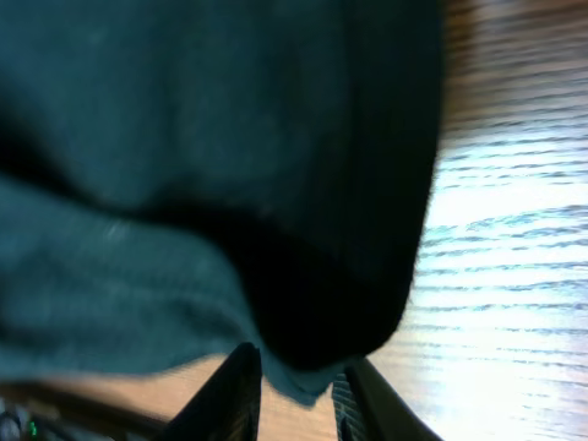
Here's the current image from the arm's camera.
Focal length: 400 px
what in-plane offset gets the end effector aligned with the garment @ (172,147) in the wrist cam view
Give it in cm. Left by 4 cm and up by 4 cm
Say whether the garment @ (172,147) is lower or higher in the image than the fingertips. Higher
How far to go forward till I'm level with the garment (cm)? About 6 cm
